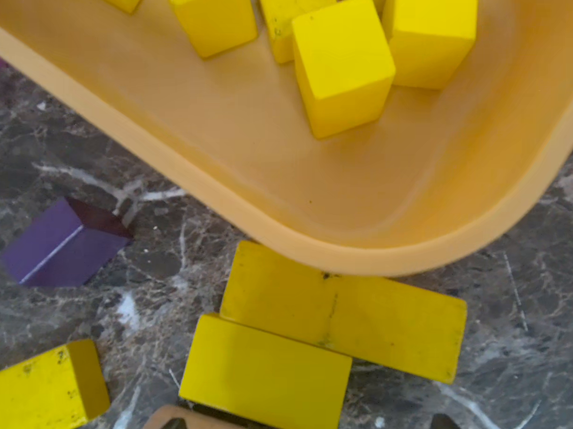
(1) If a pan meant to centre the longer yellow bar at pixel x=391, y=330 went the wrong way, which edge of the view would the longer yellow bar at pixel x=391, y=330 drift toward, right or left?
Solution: right
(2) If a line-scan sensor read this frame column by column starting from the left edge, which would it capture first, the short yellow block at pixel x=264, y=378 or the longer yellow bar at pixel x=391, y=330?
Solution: the short yellow block
